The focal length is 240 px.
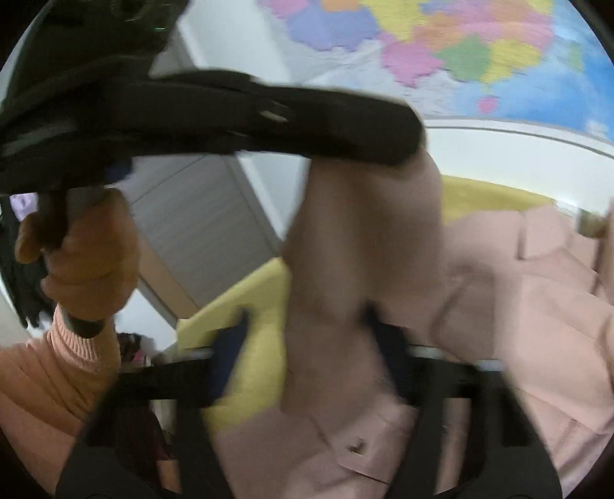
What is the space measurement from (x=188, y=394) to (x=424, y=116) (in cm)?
46.9

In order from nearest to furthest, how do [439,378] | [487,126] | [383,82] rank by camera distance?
[439,378] < [487,126] < [383,82]

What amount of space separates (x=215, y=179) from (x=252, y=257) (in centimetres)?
50.7

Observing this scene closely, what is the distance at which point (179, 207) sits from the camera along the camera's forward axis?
43.37 inches

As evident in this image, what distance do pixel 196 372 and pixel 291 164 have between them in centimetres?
91.7

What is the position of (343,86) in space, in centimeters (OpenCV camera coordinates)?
(7.8, -36.9, 44.2)

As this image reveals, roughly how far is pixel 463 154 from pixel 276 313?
1.307 feet

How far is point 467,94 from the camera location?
24.2 cm

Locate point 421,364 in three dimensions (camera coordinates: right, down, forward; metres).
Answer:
(0.043, 0.043, 0.076)

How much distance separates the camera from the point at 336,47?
1.213ft

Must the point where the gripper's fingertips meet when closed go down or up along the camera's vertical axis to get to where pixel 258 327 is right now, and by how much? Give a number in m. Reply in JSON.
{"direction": "down", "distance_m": 0.068}

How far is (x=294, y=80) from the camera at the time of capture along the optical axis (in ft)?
1.809

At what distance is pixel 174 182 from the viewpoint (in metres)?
1.055

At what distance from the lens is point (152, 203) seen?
1.017 m

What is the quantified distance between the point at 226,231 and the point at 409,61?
119.6 cm

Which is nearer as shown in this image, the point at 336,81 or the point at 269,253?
the point at 336,81

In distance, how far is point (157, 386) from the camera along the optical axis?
0.065 m

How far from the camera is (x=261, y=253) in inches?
56.22

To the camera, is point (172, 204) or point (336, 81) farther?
point (172, 204)

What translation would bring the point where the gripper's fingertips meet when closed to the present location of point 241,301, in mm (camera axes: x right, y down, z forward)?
(-110, 48, 241)

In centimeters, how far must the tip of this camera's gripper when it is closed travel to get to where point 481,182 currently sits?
36.5

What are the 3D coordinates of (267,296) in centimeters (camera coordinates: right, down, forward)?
(-6.3, 7.0, 35.7)

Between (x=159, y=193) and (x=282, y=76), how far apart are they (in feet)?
2.794

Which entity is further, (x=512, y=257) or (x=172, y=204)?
(x=172, y=204)

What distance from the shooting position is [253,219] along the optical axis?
1.341 meters

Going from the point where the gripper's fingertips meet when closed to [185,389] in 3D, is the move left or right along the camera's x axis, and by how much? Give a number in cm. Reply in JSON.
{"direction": "left", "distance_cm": 4.5}

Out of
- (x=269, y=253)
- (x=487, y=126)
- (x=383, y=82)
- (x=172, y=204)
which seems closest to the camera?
(x=487, y=126)
